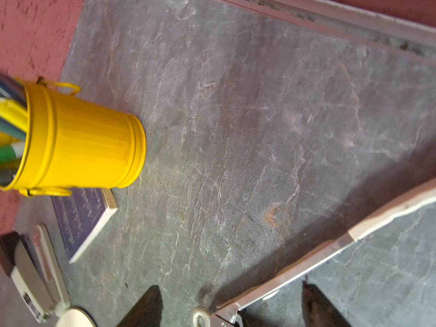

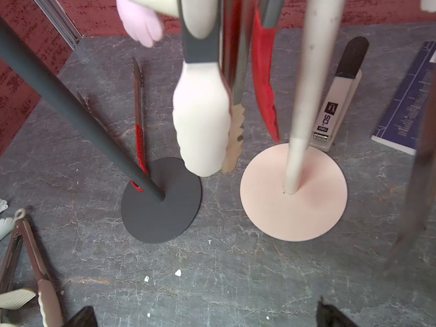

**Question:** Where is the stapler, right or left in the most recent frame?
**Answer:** right

